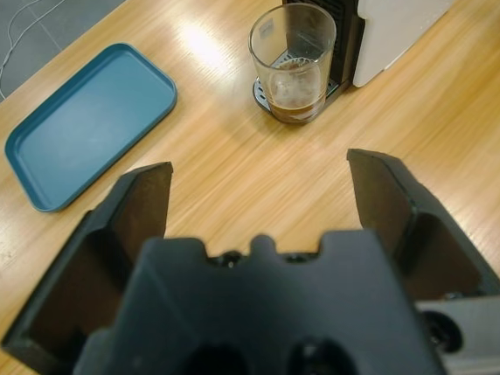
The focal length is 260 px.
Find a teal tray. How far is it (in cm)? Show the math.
Position in the image: (83, 135)
Edge pixels: (22, 184), (153, 65)
Size in pixels = √((153 − 22)² + (184 − 65)²) = 177 px
Actual size ≈ 24.2 cm
Depth = focal length × actual size ÷ size in pixels = 260 × 24.2 ÷ 177 = 35.5 cm
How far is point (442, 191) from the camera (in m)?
0.256
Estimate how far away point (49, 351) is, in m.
0.053
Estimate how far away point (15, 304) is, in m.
0.297
